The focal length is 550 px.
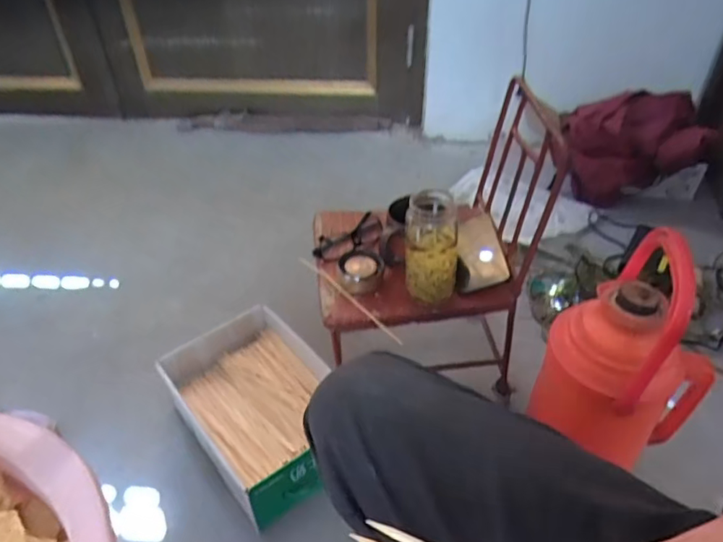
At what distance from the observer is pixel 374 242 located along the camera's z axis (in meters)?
0.844

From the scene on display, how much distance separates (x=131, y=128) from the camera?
4.860 ft

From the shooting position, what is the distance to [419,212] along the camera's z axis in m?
0.657

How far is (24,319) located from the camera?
1040mm

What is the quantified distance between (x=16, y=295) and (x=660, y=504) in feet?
3.795

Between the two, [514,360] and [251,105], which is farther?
[251,105]

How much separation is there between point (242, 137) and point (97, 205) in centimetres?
41.1

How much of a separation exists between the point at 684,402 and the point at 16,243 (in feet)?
4.034

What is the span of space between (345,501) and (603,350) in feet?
1.161

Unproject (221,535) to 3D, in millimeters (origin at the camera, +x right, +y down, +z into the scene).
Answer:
(-191, 361, 747)

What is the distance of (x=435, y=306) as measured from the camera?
751 mm

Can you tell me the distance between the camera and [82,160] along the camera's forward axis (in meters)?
1.366

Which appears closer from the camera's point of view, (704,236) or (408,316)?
(408,316)

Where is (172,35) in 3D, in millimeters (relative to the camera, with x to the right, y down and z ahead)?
(-475, -593, 1374)

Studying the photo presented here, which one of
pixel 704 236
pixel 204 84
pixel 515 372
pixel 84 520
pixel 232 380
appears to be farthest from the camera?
pixel 204 84

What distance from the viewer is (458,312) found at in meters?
0.762

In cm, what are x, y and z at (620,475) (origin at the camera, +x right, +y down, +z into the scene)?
(18.3, 14.4, 38.7)

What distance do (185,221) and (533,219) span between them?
826 millimetres

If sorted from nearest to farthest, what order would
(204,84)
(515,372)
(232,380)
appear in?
(232,380) → (515,372) → (204,84)

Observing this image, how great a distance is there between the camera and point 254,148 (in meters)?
1.463

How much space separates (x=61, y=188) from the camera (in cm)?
129.3

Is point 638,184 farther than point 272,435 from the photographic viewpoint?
Yes

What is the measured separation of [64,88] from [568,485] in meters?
1.551
